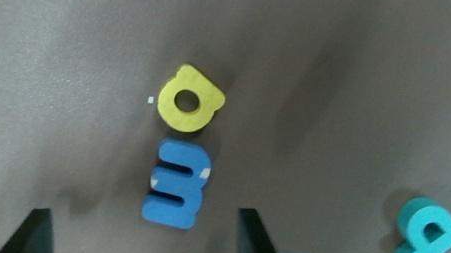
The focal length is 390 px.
To center on the yellow round-bowled letter at pixel [190, 99], the arm must translate right.
Moving straight along its axis, the tool tip reaches the level of the yellow round-bowled letter at pixel [190, 99] after 1.2 centimetres.
